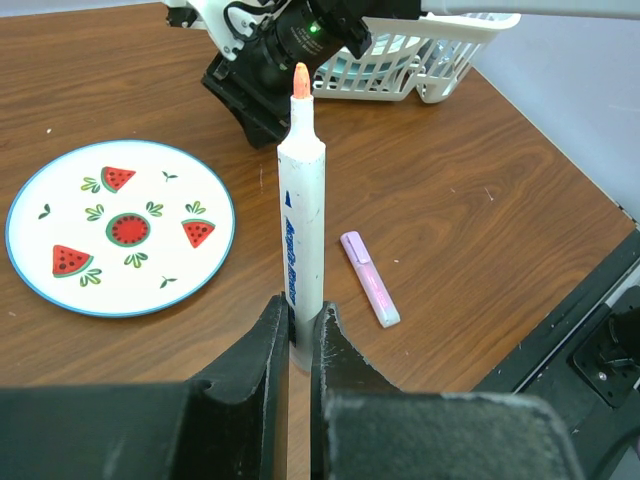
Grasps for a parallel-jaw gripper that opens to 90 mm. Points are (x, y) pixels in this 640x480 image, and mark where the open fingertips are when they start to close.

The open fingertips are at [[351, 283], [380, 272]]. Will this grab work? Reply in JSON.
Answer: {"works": true}

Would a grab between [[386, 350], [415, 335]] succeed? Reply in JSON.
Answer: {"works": false, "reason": "misses"}

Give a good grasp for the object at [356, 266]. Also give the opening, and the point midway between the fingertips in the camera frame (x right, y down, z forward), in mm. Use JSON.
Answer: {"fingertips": [[351, 284], [382, 274]], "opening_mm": 42, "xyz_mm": [46, 41, 443]}

